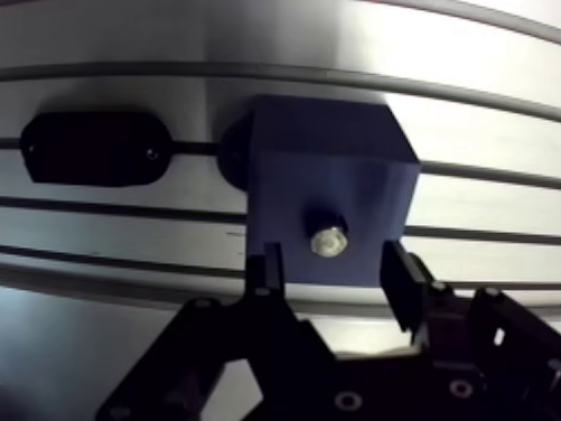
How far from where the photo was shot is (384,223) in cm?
19.6

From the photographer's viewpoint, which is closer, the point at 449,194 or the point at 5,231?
the point at 449,194

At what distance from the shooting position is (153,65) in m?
0.231

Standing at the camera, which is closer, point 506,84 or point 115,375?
point 506,84

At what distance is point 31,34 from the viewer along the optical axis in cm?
20.7

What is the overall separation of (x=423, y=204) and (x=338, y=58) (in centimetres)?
11.3

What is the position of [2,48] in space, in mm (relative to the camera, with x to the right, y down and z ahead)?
(-169, -101, 210)

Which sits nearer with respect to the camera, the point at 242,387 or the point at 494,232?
the point at 494,232

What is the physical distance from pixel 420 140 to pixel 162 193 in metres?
0.165

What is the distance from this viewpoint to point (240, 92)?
9.19 inches

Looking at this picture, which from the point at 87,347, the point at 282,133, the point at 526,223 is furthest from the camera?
the point at 87,347

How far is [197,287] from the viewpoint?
0.323 m

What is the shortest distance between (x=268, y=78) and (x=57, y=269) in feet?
0.758

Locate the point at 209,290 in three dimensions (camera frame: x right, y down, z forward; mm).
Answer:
(-54, 62, 324)

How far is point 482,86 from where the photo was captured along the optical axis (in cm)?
22.5

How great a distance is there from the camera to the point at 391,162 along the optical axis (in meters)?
0.179

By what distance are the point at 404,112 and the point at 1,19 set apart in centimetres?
24.8

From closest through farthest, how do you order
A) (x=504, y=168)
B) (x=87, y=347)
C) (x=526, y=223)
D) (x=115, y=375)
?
1. (x=504, y=168)
2. (x=526, y=223)
3. (x=87, y=347)
4. (x=115, y=375)

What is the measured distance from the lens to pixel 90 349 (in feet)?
1.174

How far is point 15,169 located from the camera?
0.261 m

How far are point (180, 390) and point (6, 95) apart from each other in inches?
9.22

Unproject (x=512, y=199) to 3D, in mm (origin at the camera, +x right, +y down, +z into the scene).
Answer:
(163, -8, 270)

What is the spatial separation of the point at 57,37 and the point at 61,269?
0.191m
